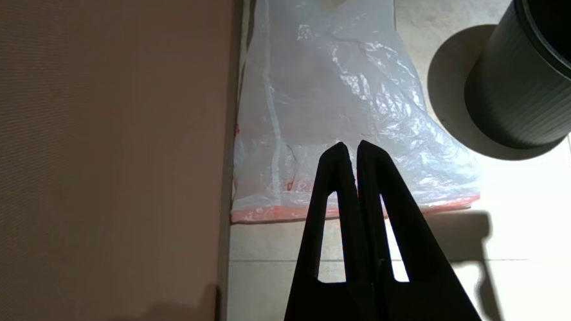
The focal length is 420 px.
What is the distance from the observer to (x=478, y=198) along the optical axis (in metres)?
0.68

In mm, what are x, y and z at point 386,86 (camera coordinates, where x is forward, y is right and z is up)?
(657, 157, 115)

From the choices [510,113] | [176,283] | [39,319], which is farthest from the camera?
[510,113]

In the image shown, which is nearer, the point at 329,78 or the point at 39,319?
the point at 39,319

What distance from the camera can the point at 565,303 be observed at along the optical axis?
655 millimetres

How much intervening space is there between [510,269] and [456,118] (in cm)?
28.4

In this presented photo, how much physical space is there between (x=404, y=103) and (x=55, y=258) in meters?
0.53

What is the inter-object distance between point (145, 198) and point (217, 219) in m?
0.25

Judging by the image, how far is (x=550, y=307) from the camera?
654 mm

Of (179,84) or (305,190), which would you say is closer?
(179,84)

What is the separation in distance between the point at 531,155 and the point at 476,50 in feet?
0.79

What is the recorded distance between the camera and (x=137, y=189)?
376mm

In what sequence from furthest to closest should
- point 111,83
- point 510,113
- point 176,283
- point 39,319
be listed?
1. point 510,113
2. point 176,283
3. point 111,83
4. point 39,319

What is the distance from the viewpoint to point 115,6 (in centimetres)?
34.8

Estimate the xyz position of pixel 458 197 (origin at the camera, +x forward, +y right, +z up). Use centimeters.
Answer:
(67.4, 28.0, -6.0)

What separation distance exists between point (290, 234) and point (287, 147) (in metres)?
0.14

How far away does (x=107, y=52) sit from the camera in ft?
1.10

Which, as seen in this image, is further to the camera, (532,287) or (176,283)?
(532,287)

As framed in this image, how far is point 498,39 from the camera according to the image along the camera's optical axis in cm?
58.7

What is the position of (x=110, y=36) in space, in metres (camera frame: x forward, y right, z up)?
(0.343, -0.134, 0.096)

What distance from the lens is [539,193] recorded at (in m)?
0.71

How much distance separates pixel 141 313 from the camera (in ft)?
1.21

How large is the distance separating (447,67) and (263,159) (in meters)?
0.41
